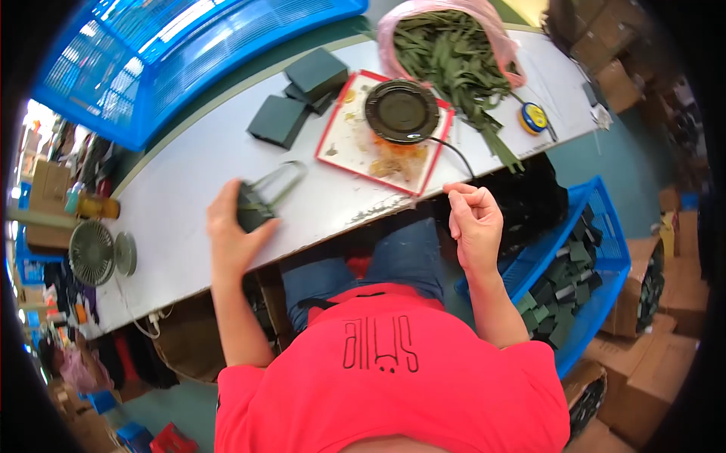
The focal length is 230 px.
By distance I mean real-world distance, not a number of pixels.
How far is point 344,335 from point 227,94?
51.4 cm

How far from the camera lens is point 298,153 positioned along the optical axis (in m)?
0.40

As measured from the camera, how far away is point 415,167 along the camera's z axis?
35.1 cm

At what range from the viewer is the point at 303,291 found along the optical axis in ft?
1.65

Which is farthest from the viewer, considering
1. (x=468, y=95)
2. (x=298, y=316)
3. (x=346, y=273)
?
(x=346, y=273)

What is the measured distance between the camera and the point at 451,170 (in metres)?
0.41

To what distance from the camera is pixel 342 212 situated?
38.7 cm

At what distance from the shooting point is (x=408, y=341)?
0.24 meters

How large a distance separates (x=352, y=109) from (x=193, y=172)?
35.9cm

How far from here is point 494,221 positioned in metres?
0.26

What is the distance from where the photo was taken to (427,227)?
1.806 feet

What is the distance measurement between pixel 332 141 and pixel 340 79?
0.402 feet

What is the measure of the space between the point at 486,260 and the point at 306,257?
423mm

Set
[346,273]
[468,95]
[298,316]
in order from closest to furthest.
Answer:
1. [468,95]
2. [298,316]
3. [346,273]

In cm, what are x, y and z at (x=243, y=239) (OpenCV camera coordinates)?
(-17.1, 1.8, 30.5)

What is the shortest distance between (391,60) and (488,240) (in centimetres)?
38.4

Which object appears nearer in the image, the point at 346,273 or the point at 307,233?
the point at 307,233

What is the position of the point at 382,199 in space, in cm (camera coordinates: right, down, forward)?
(3.5, -4.6, 38.8)

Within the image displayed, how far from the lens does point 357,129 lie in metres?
0.39

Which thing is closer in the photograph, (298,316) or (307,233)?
(307,233)

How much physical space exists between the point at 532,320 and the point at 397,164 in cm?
83.1

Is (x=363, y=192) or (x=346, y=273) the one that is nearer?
(x=363, y=192)

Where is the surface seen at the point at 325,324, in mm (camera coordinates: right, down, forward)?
(-48, 127, 283)
